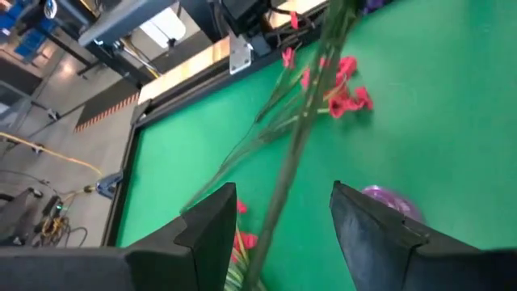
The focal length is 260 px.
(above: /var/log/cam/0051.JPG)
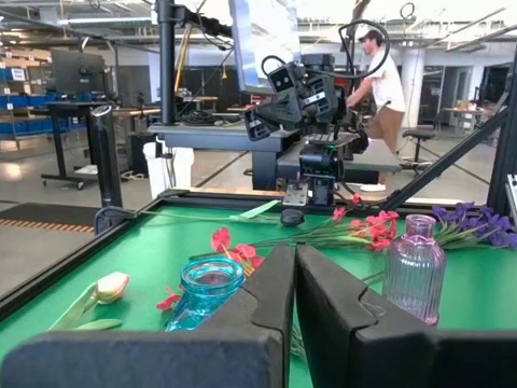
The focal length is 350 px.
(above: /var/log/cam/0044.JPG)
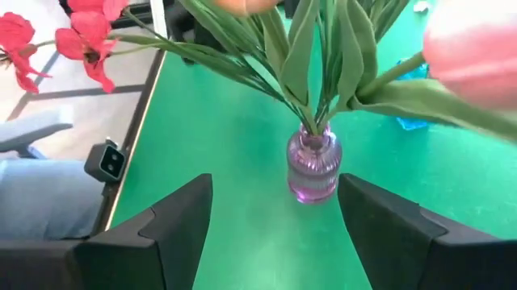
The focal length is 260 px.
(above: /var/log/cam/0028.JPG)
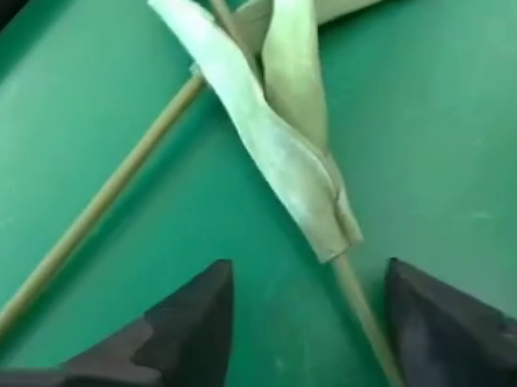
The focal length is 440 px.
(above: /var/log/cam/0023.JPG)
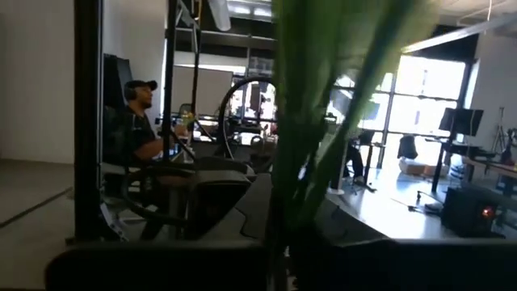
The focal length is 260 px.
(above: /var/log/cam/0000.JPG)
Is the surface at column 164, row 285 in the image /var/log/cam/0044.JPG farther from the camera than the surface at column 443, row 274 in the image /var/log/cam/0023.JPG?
Yes

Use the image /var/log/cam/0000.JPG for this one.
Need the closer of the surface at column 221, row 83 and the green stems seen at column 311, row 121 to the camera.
The green stems seen at column 311, row 121

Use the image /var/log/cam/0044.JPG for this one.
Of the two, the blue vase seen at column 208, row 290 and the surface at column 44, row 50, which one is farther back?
The surface at column 44, row 50

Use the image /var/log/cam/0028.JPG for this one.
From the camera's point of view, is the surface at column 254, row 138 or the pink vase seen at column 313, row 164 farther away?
The surface at column 254, row 138

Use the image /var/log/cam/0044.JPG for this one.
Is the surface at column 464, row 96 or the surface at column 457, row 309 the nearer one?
The surface at column 457, row 309

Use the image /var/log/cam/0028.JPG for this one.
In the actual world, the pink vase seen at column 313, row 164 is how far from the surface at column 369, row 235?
7.4 inches

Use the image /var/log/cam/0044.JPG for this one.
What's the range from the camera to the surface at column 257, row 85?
42.9 inches

